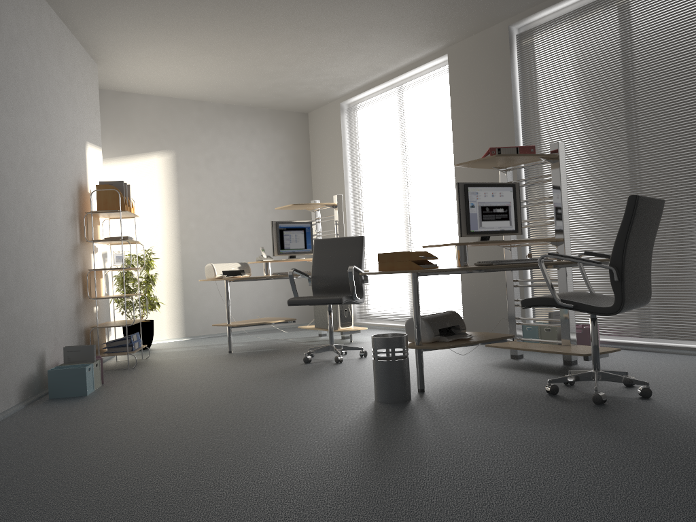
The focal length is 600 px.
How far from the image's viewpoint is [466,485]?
6.76ft

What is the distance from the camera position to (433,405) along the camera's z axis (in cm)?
325

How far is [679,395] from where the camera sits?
315cm

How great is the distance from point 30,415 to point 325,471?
86.9 inches

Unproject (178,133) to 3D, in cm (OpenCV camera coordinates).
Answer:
(-210, -158, 746)

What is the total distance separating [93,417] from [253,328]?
4.52 m

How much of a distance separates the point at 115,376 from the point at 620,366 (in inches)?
150

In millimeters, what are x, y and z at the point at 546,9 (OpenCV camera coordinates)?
(1737, -2202, 5286)

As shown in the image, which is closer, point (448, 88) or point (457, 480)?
point (457, 480)

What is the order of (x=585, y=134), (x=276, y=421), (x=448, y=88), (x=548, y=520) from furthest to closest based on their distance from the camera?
(x=448, y=88) → (x=585, y=134) → (x=276, y=421) → (x=548, y=520)

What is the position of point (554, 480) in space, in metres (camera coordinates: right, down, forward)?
(0.71, 0.75, 2.06)

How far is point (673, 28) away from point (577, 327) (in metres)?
2.35

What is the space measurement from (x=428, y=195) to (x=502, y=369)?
3.04 meters

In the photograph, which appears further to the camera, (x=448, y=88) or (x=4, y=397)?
(x=448, y=88)

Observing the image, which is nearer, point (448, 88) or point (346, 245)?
point (346, 245)

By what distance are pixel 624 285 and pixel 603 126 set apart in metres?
2.39

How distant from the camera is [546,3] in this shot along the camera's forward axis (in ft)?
17.2

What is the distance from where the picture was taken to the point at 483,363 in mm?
4493

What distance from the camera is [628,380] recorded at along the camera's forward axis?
322 cm

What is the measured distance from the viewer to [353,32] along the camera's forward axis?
5717mm

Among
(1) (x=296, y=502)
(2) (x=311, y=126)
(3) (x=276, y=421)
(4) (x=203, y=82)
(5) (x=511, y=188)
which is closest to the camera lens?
(1) (x=296, y=502)

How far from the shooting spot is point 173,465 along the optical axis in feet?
8.09

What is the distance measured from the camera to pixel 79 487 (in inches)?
89.0
